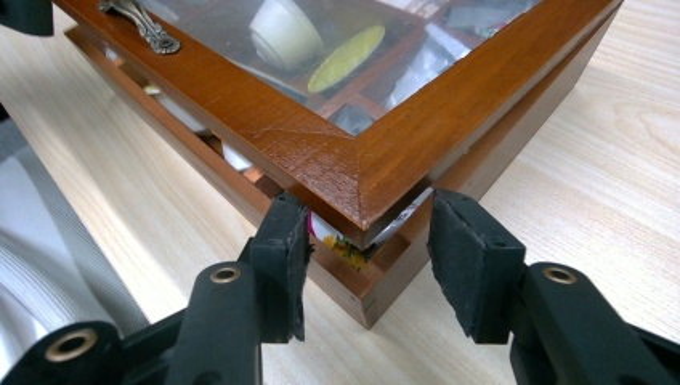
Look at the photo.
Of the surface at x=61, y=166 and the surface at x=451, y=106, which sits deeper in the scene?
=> The surface at x=61, y=166 is the more distant one.
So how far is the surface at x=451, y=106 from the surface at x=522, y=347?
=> The distance is about 6.4 centimetres.
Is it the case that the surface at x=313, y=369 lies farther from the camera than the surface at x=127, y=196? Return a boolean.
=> false
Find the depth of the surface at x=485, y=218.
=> About 7.8 centimetres.
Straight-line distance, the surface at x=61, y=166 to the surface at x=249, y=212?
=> Somewhere around 16.4 centimetres.
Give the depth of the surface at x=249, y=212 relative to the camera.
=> 15.6 centimetres.
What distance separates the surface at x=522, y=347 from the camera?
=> It's 6.7 centimetres away.
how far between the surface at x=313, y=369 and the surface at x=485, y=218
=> Somewhere around 10.5 centimetres.
